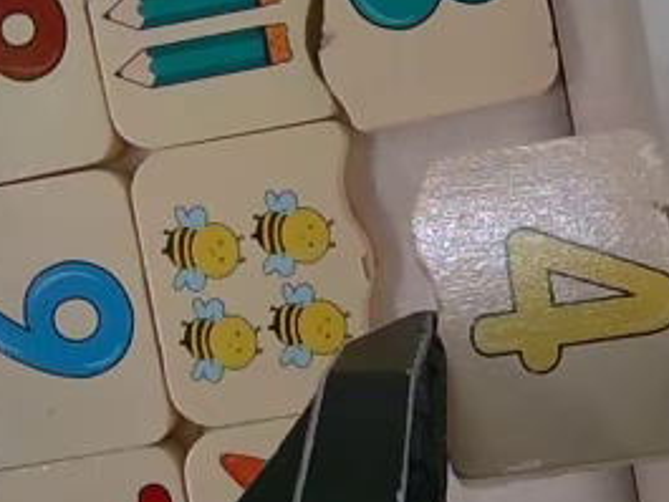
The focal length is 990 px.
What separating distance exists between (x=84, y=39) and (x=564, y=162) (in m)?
0.063

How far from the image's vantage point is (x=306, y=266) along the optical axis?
12.5cm

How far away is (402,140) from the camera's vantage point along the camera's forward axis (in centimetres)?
12.2

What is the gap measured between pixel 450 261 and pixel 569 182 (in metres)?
0.015

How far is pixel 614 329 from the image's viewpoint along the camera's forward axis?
0.302 feet

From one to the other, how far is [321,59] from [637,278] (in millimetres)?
49

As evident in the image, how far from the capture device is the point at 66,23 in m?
0.128

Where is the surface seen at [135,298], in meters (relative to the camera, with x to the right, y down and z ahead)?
(-0.025, 0.006, 0.129)

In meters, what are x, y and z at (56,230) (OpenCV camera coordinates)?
(-0.034, -0.002, 0.130)

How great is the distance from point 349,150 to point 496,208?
28 mm

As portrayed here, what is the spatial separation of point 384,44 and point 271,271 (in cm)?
3.1

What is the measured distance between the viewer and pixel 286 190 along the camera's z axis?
0.410 feet

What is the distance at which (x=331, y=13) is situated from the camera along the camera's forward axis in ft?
0.398

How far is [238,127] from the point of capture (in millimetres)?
125

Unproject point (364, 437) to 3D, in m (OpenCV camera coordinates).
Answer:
(0.002, 0.014, 0.076)

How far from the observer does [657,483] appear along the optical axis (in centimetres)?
12.2

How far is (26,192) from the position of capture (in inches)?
5.12
